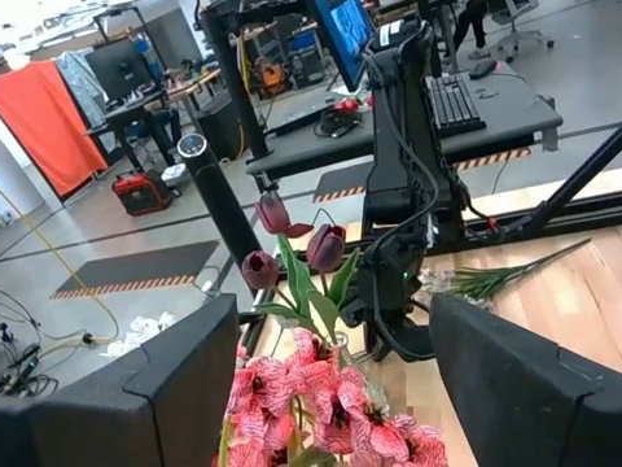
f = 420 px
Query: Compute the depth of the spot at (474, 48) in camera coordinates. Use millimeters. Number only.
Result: 4060
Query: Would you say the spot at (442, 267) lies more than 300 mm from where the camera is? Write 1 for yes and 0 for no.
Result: 1
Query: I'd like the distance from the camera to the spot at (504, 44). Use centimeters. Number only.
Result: 405.4
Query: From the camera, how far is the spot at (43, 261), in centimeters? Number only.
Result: 404.2
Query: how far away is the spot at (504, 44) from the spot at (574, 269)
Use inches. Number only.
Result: 162.3
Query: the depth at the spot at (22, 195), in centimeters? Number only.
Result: 498.4
